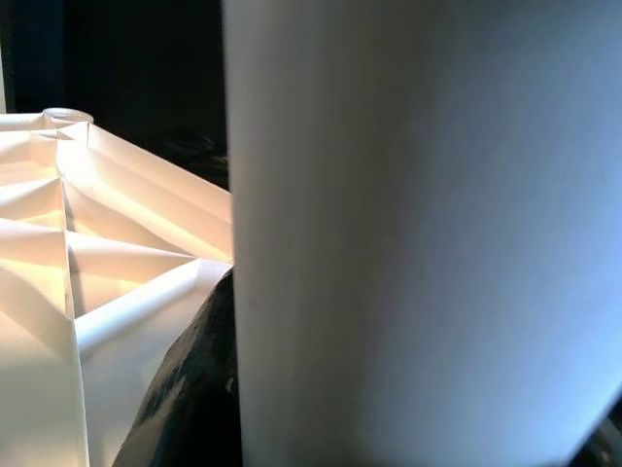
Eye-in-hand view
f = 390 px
**Question:** Tell me the distance from the viewpoint to point (397, 428). Answer in m. Round it. Digits only.
**Answer:** 0.06

**Question:** How far is the spot near (418, 242) from me, looking through this camera? Answer in m. Round it. Digits only.
**Answer:** 0.05

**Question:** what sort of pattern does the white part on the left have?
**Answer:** raised ribs crossing at angles

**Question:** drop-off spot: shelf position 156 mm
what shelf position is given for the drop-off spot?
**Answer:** 156 mm

**Question:** From point (447, 348), how far is point (343, 71)? Answer in m. Round it. Digits only.
**Answer:** 0.04

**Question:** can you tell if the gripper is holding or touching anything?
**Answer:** can't tell from this view

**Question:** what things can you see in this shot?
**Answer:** a big smooth pale grey-white surface up close, a white ribbed plastic-looking part on the left, and something dark and shiny between them.

